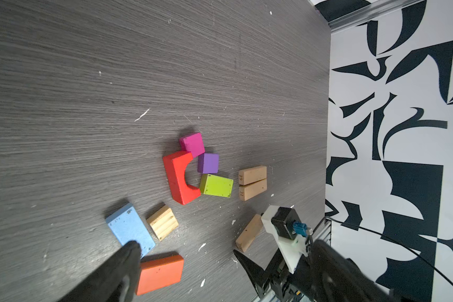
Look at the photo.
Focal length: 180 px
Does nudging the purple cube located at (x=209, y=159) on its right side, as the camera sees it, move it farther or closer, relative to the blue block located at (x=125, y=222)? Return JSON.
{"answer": "closer"}
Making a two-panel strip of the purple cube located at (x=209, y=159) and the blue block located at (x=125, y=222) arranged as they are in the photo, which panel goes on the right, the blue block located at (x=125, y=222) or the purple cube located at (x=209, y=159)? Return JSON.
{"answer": "the purple cube"}
